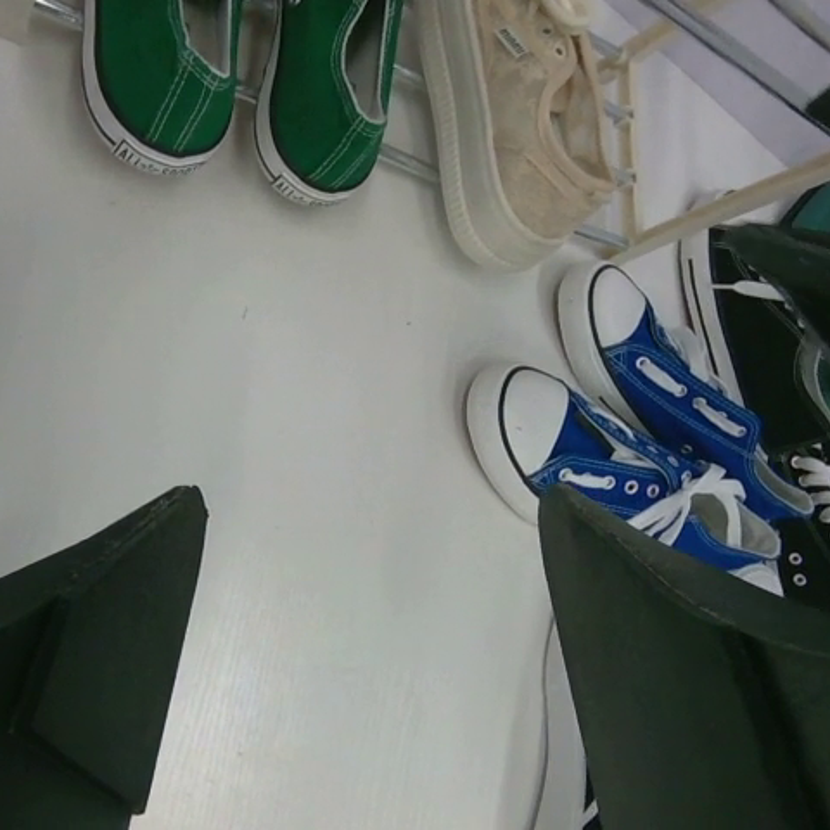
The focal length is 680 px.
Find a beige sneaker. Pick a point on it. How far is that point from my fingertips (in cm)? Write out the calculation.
Where the fingertips would meet: pixel (369, 503), depth ≈ 14.9 cm
Beige sneaker: pixel (512, 78), depth ≈ 38.5 cm
Ahead = object depth − fingertip depth = 38.5 − 14.9 = 23.6 cm
Right of the fingertips ≈ 8.4 cm
Down from the fingertips ≈ -21.3 cm
Distance = √(ahead² + right² + down²) = √(23.6² + 8.4² + (-21.3)²) = 32.9 cm
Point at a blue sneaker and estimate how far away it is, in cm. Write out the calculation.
Position in the image: (645, 370)
Edges: (559, 291), (809, 512)
Apparent size = √((809 − 559)² + (512 − 291)²) = 334 px
Actual size ≈ 25.6 cm
Distance = focal length × actual size / apparent size = 680 × 25.6 / 334 = 52.1 cm
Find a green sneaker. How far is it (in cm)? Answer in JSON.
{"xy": [331, 64], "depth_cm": 32.2}
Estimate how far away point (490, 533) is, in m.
0.44
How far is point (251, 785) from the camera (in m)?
0.34
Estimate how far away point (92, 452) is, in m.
0.32
